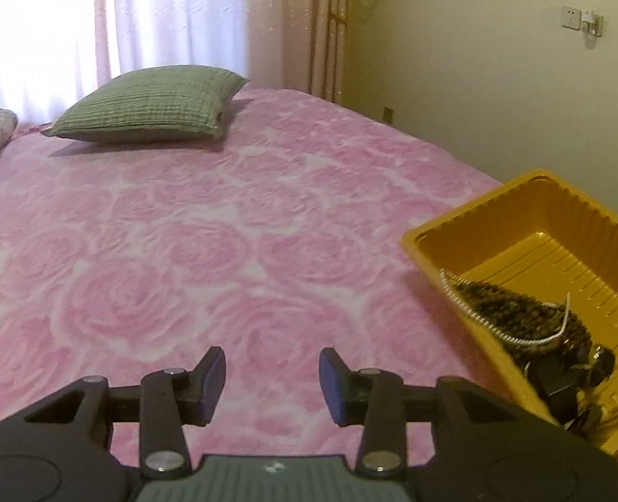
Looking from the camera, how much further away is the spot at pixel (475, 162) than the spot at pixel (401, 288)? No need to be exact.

1213 mm

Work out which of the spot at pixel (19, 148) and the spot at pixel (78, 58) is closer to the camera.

the spot at pixel (19, 148)

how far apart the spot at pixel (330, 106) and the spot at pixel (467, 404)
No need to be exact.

1026 mm

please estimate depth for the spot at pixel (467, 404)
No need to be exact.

84 mm

